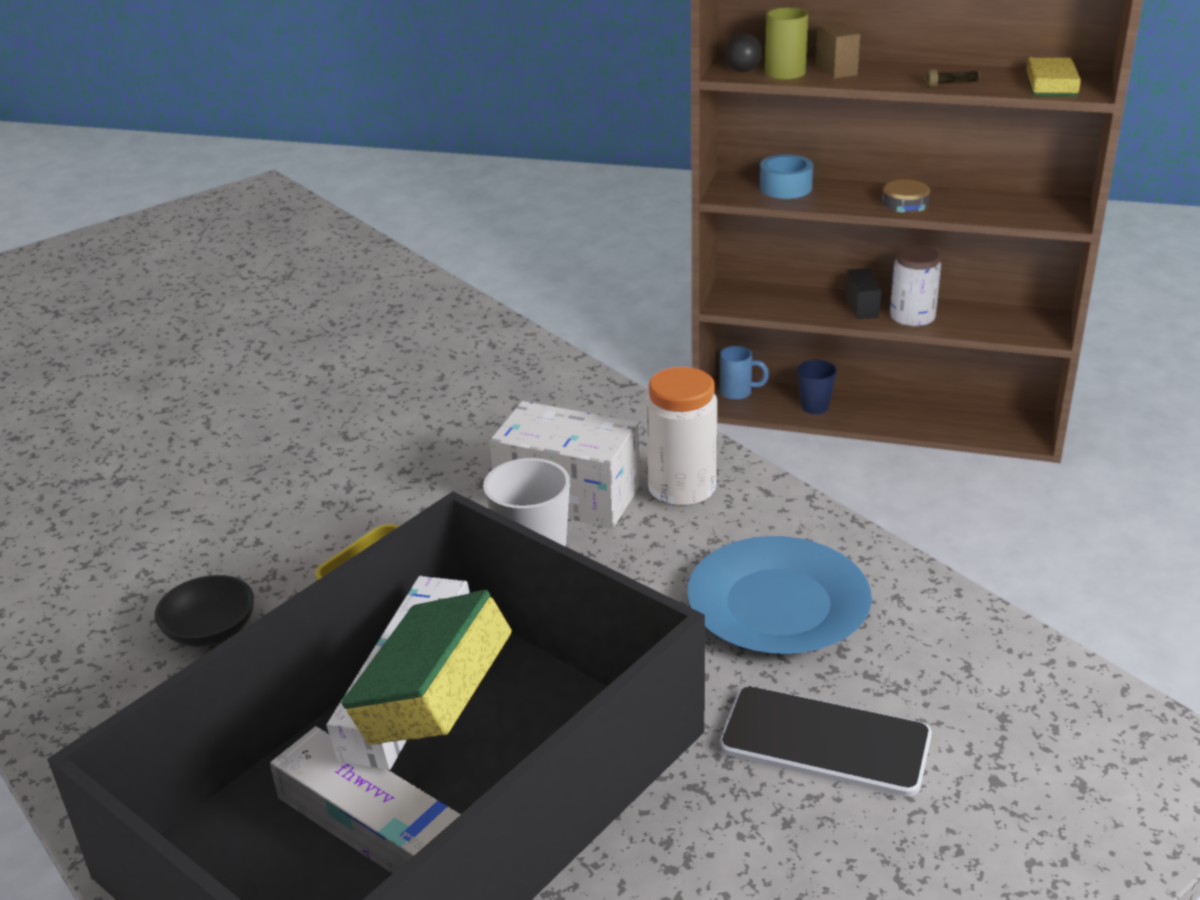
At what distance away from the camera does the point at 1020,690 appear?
3.600 ft

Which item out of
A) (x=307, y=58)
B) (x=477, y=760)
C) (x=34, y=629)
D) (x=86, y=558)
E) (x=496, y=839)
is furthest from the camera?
(x=307, y=58)

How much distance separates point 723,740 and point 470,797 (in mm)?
196

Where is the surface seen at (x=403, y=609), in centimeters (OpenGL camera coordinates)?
(-15.4, -12.5, -108.0)

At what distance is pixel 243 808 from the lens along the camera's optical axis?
1023mm

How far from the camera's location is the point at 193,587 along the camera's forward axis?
1215mm

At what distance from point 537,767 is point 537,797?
26mm

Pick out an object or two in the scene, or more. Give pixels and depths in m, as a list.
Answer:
- sponge (427, 669): 0.930 m

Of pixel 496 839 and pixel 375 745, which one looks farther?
pixel 375 745

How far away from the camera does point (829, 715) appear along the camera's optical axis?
107.1 cm

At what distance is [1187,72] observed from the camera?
347.2 cm

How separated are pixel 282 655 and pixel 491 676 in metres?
0.178

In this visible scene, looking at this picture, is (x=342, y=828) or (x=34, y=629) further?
(x=34, y=629)

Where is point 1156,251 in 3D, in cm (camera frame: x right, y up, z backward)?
(138.8, 49.5, -343.7)

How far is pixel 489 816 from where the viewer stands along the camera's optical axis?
86.8cm

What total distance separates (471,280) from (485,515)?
7.855 feet

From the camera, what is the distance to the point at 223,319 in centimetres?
167.7

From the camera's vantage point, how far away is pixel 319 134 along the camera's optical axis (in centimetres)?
425.9
